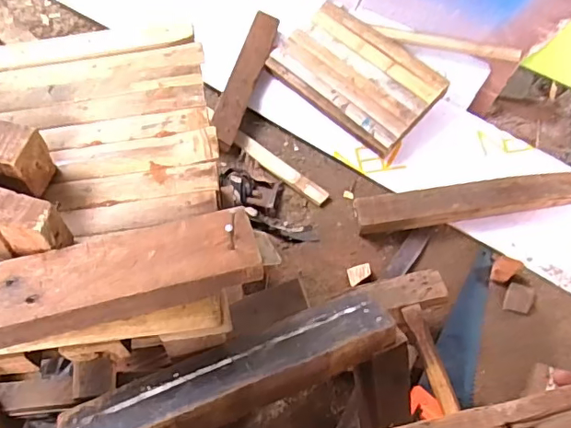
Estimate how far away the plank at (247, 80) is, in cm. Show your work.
Edge pixels: (273, 17), (220, 147)
Physical span ≈ 28.5 cm
Span in the image = √((273 − 220)² + (147 − 17)²) = 140 px
Focal length ≈ 520 px
Depth = focal length × physical span / span in the image = 520 × 28.5 / 140 = 105.9 cm
